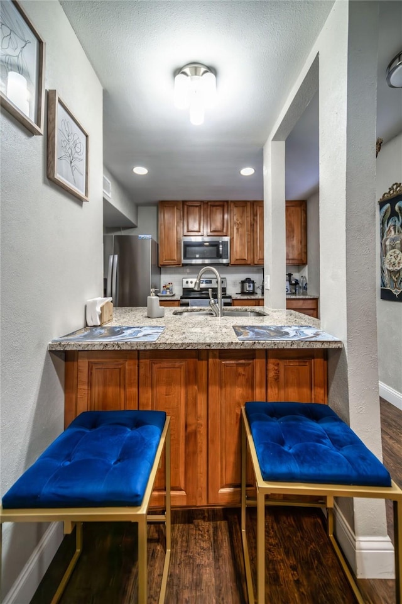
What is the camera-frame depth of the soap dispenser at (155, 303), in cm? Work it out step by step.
Edges: (155, 288), (155, 318)
Actual size parallel to the image plane ≈ 20.2 cm
Size in the image = 318 − 288 = 30 px
Focal length ≈ 270 px
Distance from the camera = focal length × actual size / size in the image = 270 × 20.2 / 30 = 181.8 cm
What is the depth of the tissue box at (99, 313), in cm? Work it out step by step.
Edges: (99, 297), (99, 326)
Actual size parallel to the image plane ≈ 16.1 cm
Size in the image = 326 − 297 = 29 px
Distance from the camera = focal length × actual size / size in the image = 270 × 16.1 / 29 = 149.9 cm
